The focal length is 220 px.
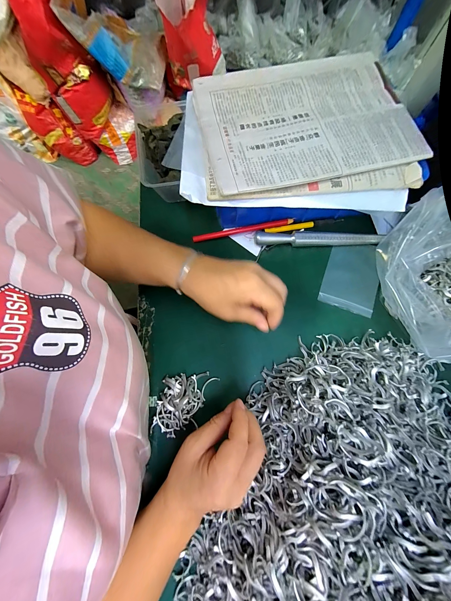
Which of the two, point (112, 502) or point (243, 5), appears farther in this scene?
point (243, 5)

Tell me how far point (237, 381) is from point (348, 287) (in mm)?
223

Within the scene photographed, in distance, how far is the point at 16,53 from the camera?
3.516 feet

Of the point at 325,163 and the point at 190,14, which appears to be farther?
the point at 190,14

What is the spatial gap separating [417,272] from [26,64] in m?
1.87

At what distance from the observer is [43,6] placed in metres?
0.92

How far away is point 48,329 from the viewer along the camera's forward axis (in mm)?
146

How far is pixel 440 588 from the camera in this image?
0.555 feet

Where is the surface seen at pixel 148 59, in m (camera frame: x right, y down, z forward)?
(-0.360, -1.130, 1.033)

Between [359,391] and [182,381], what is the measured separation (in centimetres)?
21.5

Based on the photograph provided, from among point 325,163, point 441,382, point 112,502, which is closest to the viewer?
point 112,502

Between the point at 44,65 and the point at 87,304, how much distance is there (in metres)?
1.64

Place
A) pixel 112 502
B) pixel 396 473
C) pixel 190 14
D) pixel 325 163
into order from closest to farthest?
pixel 112 502
pixel 396 473
pixel 325 163
pixel 190 14

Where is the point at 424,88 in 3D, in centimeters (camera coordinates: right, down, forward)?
(28.1, -29.9, 31.1)

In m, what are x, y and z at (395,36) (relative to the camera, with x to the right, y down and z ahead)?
(0.854, -1.325, 1.106)

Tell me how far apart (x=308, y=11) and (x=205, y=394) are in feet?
5.98

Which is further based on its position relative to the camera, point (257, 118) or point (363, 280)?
point (363, 280)

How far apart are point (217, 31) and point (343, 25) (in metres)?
0.63

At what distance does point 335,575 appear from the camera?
0.628 feet

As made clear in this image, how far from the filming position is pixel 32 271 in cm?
14.8

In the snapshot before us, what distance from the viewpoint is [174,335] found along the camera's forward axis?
0.32 meters

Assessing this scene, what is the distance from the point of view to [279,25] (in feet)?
3.79

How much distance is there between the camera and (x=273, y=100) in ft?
0.99
